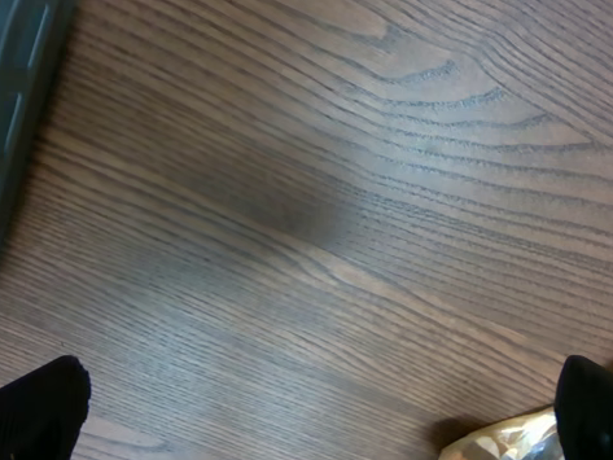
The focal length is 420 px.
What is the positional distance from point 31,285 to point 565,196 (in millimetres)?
314

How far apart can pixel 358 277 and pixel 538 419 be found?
160 millimetres

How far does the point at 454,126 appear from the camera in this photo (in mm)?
228

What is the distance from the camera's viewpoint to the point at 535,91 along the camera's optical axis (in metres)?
0.224

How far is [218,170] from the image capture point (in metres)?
0.230

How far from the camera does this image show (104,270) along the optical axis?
0.243m

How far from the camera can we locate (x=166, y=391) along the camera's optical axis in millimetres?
266

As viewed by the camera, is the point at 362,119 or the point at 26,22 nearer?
the point at 26,22

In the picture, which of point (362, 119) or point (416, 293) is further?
point (416, 293)

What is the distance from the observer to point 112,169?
22.7 centimetres

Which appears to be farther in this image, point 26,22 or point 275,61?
point 275,61

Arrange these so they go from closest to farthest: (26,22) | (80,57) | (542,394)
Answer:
(26,22) → (80,57) → (542,394)

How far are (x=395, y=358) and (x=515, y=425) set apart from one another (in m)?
0.097

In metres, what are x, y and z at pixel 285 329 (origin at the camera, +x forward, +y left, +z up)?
(0.257, 0.012, -0.061)

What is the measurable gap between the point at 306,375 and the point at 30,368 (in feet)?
0.555

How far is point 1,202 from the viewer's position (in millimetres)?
196

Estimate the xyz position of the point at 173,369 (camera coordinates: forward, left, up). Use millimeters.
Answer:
(262, 83, -87)

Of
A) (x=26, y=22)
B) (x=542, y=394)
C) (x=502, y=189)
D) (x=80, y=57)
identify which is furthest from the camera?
(x=542, y=394)

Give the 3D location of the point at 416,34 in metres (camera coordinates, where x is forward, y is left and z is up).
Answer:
(0.215, -0.057, 0.101)

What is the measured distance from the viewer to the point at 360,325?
0.845 feet

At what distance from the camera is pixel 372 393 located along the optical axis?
10.66 inches

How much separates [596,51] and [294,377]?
0.833ft

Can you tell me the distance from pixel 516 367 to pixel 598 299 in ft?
0.218
